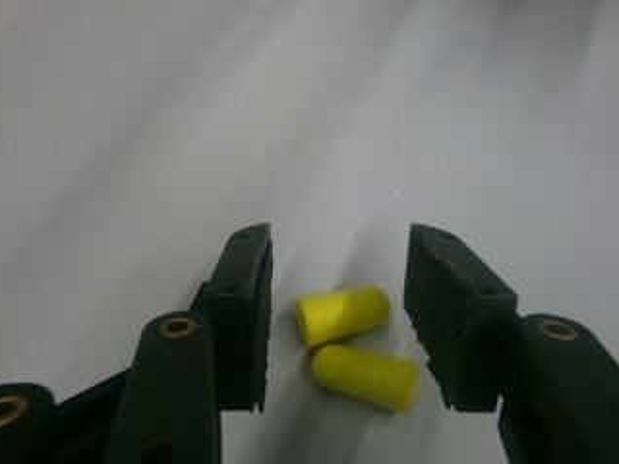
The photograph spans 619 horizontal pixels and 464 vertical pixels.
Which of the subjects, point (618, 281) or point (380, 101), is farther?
point (380, 101)

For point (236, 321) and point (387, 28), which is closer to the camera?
point (236, 321)

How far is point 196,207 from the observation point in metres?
0.128

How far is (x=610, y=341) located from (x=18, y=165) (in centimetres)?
18.5

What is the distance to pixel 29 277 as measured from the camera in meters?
0.115

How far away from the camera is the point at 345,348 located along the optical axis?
103 mm

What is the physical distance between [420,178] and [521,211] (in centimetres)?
3.4

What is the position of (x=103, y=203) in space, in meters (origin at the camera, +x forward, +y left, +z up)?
(0.126, 0.063, 0.009)

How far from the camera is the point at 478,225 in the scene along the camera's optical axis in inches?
5.23

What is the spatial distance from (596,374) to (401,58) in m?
0.136

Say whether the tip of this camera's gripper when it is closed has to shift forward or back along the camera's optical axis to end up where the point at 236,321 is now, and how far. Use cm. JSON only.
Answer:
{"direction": "back", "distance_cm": 4.4}

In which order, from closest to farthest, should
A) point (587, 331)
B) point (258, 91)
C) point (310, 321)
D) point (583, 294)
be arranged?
point (587, 331) → point (310, 321) → point (583, 294) → point (258, 91)

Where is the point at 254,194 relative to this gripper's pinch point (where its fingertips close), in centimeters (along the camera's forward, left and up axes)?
(1.8, 2.5, 1.9)

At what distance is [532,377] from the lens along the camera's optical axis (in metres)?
0.061

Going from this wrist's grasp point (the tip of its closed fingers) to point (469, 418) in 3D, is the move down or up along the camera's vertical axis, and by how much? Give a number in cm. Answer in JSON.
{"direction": "down", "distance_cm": 4.0}

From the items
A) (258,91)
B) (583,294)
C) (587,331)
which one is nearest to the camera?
(587,331)

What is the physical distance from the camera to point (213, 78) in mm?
151

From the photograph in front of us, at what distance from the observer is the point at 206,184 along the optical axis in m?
0.132

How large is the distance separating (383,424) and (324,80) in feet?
0.381

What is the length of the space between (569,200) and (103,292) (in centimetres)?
14.8

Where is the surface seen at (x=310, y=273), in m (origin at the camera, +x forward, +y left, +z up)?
(0.122, 0.000, -0.012)

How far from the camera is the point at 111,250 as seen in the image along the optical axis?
120 mm

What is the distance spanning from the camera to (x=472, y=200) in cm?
13.7

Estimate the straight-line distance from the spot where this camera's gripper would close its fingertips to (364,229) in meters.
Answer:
0.020

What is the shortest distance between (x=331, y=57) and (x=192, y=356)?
0.134 metres

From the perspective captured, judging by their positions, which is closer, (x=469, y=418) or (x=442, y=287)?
(x=442, y=287)

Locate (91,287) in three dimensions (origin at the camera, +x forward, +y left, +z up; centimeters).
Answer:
(11.5, 6.0, -1.5)
